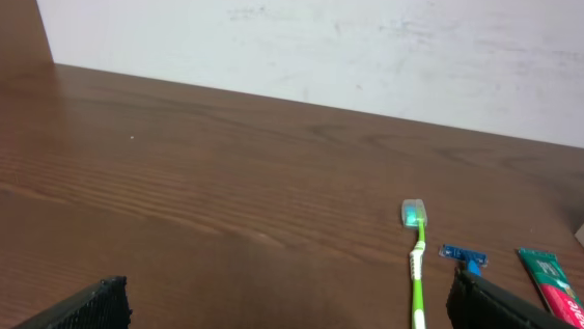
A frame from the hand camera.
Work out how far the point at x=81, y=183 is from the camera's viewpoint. 36.3 centimeters
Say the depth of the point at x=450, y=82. 56.1 centimeters
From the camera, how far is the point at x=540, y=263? 32.1 centimeters
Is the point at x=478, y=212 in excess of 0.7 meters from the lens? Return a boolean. false
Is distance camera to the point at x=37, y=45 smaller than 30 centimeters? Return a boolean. false
